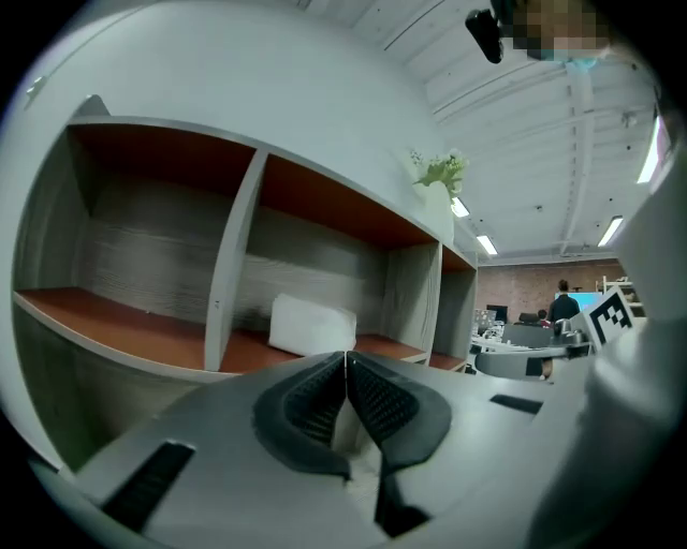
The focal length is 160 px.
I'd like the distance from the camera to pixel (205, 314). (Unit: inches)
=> The camera is 7.5 inches from pixel (205, 314).
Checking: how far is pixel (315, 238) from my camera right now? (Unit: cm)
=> It's 28.5 centimetres away.
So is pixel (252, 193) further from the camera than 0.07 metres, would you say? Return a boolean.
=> True
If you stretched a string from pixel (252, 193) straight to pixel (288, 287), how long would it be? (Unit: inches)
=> The distance is about 6.5 inches.
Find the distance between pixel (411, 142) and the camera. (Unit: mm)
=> Close to 472 millimetres.
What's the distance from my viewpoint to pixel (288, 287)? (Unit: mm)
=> Looks like 259 millimetres.
